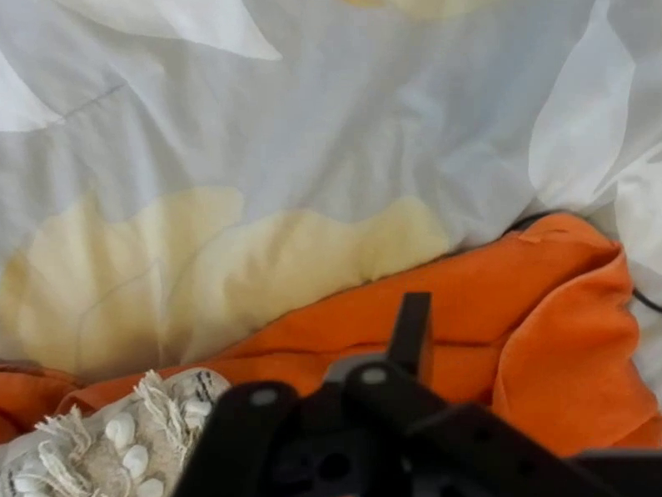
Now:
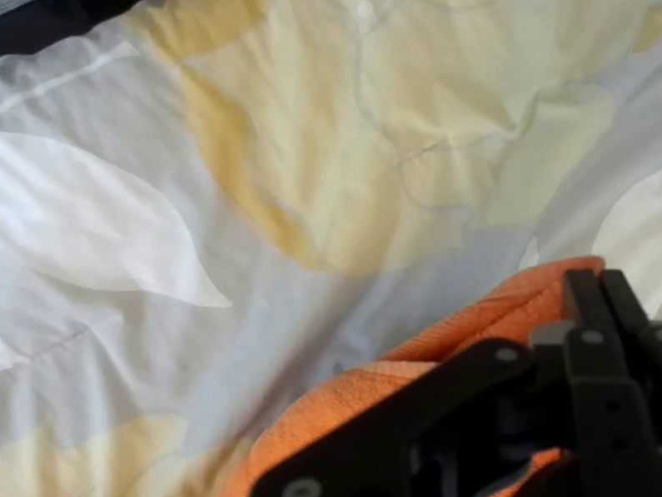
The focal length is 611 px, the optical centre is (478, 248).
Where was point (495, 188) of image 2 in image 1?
out of view
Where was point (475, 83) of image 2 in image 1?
out of view
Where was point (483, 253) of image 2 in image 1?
[550, 3]
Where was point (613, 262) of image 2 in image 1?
out of view
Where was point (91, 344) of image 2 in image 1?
[130, 102]
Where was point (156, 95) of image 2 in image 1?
out of view
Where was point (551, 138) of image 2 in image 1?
out of view
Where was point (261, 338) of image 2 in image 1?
[315, 97]
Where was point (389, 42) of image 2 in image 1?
out of view
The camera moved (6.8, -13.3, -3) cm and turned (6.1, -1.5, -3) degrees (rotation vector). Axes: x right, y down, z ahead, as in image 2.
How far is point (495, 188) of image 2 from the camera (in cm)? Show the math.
In image 1: out of view, so can't triangulate
Estimated depth ≈ 48.4 cm
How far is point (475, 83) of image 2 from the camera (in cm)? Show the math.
In image 1: out of view, so can't triangulate
Estimated depth ≈ 46.2 cm
